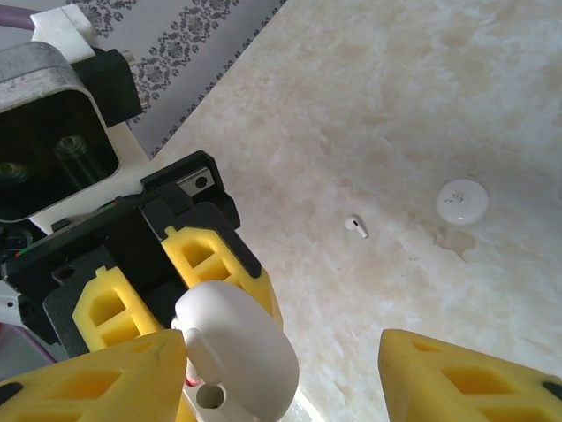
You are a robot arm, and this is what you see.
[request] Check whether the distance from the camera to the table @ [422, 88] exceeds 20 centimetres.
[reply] yep
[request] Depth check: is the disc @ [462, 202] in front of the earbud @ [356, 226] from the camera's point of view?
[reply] yep
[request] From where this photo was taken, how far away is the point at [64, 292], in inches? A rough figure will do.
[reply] Looks like 5 inches.
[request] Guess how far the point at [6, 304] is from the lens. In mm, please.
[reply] It's roughly 355 millimetres from the lens.
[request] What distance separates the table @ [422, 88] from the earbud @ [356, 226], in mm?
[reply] They're about 204 millimetres apart.
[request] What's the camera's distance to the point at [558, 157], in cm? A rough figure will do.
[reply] About 34 centimetres.
